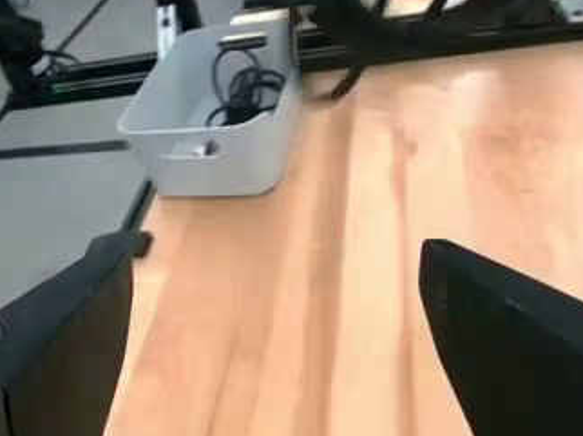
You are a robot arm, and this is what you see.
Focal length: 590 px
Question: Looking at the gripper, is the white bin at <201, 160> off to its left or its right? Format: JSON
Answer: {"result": "left"}

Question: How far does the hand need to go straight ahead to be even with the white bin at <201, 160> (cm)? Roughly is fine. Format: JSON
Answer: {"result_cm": 38}

